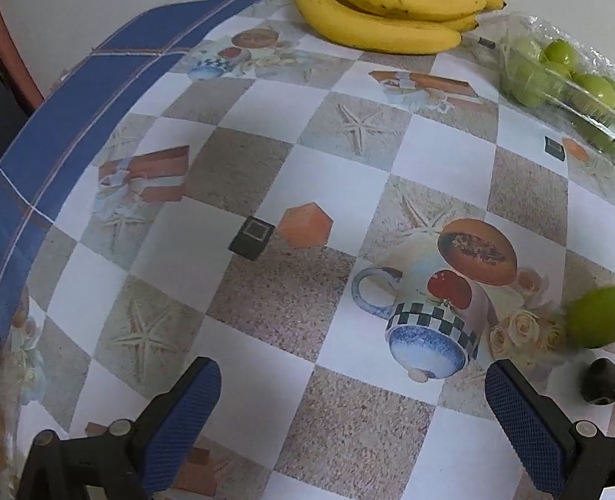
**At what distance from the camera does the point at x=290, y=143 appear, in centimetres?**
It's roughly 20.9 cm from the lens.

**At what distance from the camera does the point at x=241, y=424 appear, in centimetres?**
That's 14.4 cm.

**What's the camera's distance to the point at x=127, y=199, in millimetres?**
208 mm from the camera.

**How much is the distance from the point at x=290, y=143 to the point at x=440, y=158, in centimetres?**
About 10.2 cm, straight-line.

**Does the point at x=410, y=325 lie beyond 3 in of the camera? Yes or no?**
yes

